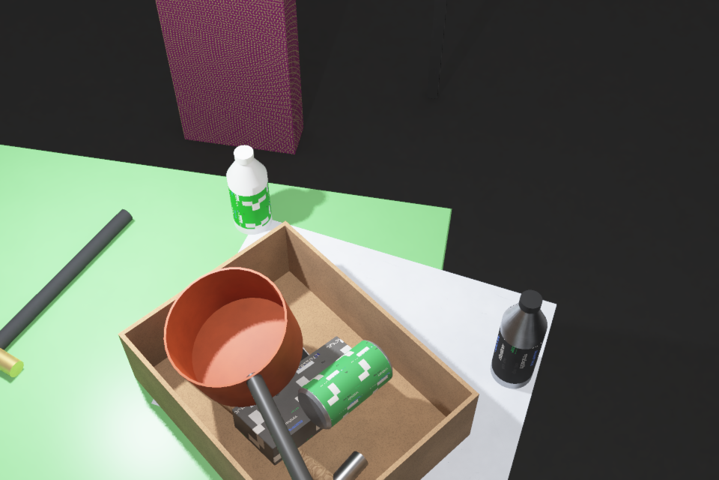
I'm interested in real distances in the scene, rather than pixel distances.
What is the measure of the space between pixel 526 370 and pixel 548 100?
1.861 meters

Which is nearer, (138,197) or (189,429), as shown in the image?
(189,429)

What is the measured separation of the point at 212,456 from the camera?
1170 millimetres

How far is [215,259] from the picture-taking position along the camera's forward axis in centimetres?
144.1

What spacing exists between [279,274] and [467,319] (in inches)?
12.11

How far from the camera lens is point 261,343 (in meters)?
1.235

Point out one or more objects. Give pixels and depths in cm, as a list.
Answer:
- pot (236,345): 124.2 cm

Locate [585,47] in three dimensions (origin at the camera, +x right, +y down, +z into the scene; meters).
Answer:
(0.805, -0.685, 3.125)

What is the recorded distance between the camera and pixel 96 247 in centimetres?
142.7

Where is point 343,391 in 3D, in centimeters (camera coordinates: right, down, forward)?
(-2.1, 19.8, 114.7)

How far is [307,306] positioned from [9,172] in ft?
2.007

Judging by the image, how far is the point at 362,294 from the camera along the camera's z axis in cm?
125.3

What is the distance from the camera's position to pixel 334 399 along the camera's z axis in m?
1.139

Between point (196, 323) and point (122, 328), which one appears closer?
point (196, 323)

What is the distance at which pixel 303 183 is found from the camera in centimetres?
271.6

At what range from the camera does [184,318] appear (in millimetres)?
1218

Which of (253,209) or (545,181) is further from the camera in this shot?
(545,181)

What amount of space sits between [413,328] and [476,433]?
19.5 cm
